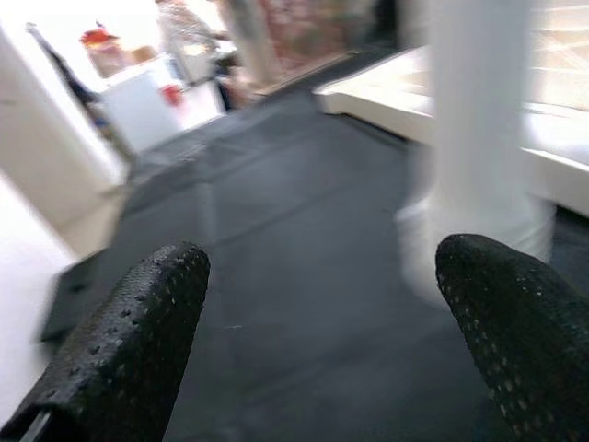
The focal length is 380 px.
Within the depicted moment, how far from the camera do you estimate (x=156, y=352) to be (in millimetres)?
66

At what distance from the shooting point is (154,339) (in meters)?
0.066

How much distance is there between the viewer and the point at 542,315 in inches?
2.50

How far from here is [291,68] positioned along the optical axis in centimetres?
94.2

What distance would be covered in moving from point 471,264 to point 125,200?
0.710 m

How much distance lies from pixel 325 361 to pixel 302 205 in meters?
0.223

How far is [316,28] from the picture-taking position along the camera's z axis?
909mm

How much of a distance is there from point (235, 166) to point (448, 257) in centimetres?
56.6

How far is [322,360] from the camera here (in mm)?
258

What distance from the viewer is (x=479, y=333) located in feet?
0.266

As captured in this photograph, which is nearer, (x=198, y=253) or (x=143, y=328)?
(x=143, y=328)

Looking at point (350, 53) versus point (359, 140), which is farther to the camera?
point (350, 53)

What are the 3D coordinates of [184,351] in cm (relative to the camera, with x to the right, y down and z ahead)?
(-2.5, 2.8, 7.9)

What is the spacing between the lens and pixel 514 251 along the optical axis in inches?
3.21

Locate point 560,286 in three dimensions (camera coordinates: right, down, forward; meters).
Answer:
(0.048, 0.013, 0.068)

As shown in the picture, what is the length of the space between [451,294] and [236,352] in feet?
0.756

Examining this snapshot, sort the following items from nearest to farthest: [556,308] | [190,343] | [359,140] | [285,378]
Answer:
1. [556,308]
2. [190,343]
3. [285,378]
4. [359,140]

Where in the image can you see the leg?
[479, 138]
